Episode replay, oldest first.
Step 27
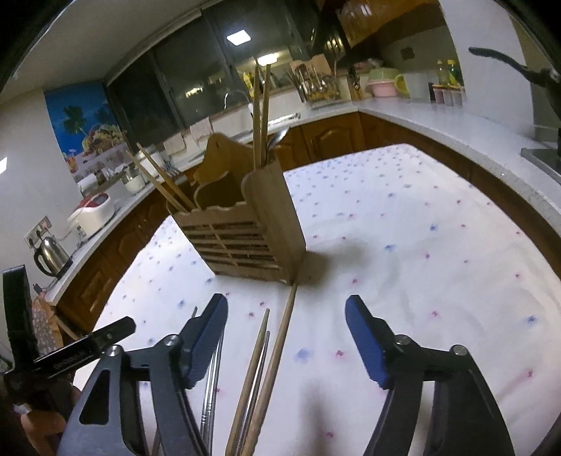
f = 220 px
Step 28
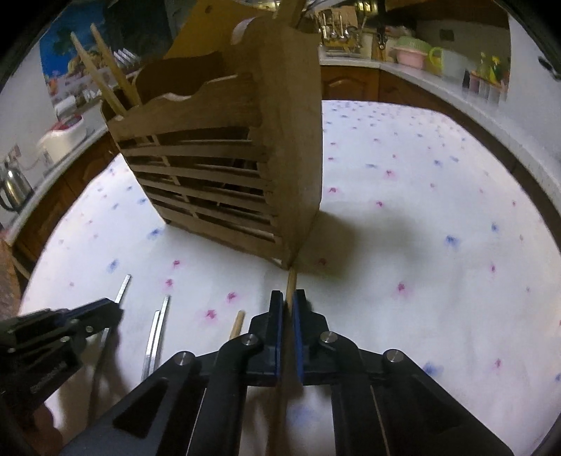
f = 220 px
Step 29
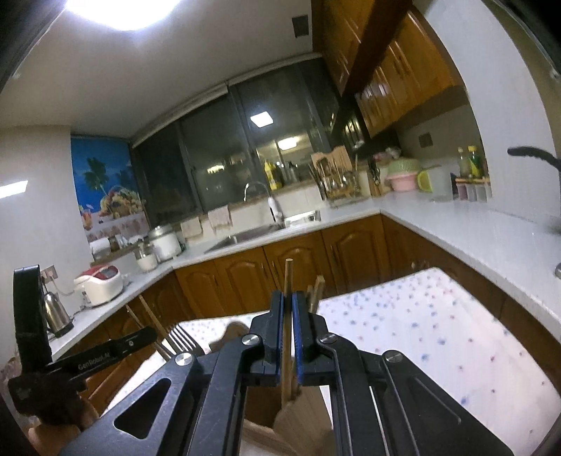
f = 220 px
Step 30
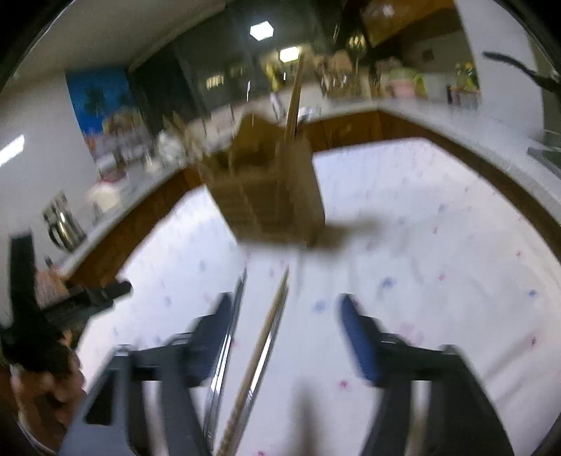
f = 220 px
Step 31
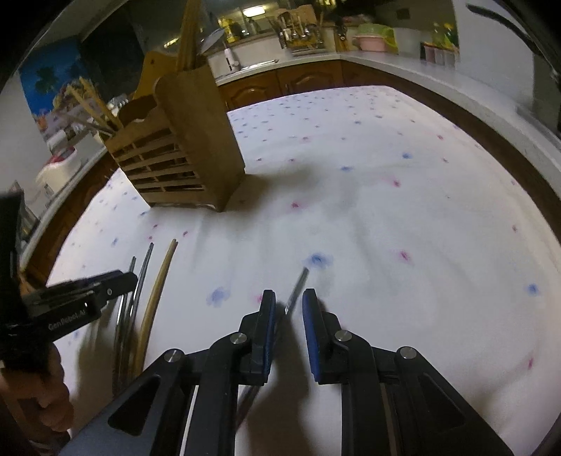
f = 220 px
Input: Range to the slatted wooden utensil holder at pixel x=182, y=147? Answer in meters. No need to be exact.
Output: The slatted wooden utensil holder at pixel x=182, y=147 is at a depth of 0.15 m.
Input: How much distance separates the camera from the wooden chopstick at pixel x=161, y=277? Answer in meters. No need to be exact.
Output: The depth at the wooden chopstick at pixel x=161, y=277 is 0.17 m.
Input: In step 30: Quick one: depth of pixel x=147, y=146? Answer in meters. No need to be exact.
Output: Seen from the camera, pixel x=147, y=146 lies at a depth of 1.80 m.
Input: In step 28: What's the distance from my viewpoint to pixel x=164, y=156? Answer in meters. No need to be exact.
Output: The depth of pixel x=164, y=156 is 0.11 m.
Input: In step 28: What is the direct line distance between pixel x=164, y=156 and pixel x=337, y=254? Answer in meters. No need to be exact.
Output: The estimated distance from pixel x=337, y=254 to pixel x=164, y=156 is 0.13 m.
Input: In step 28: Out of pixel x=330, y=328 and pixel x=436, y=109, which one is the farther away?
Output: When pixel x=330, y=328 and pixel x=436, y=109 are compared by camera distance, the farther is pixel x=436, y=109.
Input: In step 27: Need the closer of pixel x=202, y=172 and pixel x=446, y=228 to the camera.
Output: Between pixel x=446, y=228 and pixel x=202, y=172, the nearer to the camera turns out to be pixel x=446, y=228.
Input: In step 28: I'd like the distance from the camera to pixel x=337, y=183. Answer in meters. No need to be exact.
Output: From the lens, pixel x=337, y=183 is about 0.19 m away.
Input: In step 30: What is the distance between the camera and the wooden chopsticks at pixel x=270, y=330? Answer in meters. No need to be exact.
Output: The z-distance from the camera to the wooden chopsticks at pixel x=270, y=330 is 0.20 m.
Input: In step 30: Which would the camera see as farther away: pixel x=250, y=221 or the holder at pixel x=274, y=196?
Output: Comparing pixel x=250, y=221 with the holder at pixel x=274, y=196, the object at greater depth is pixel x=250, y=221.
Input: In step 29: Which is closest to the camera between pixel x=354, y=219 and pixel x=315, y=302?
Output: Pixel x=354, y=219 and pixel x=315, y=302 differ in depth, and the closer of them is pixel x=315, y=302.
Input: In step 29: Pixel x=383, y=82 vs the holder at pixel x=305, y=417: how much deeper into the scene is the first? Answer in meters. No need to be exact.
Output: The camera's distance to pixel x=383, y=82 is greater than its distance to the holder at pixel x=305, y=417 by 0.76 m.
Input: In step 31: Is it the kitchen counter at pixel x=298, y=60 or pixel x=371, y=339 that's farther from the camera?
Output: Of the kitchen counter at pixel x=298, y=60 and pixel x=371, y=339, the one farther from the camera is the kitchen counter at pixel x=298, y=60.
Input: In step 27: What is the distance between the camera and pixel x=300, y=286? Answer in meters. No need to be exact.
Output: In camera coordinates, pixel x=300, y=286 has a depth of 0.25 m.
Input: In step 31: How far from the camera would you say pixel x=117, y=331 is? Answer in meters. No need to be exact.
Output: Pixel x=117, y=331 appears at a camera distance of 0.14 m.
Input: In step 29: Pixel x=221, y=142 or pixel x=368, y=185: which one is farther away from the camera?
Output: Ranking pixel x=221, y=142 and pixel x=368, y=185 by depth, the farther comes out as pixel x=221, y=142.
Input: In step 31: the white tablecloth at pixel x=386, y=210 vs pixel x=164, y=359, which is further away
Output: Of the white tablecloth at pixel x=386, y=210 and pixel x=164, y=359, the more distant from the viewpoint is the white tablecloth at pixel x=386, y=210.
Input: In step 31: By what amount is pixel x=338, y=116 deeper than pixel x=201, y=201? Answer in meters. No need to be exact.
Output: Along the depth axis, pixel x=338, y=116 lies beyond pixel x=201, y=201 by 0.08 m.
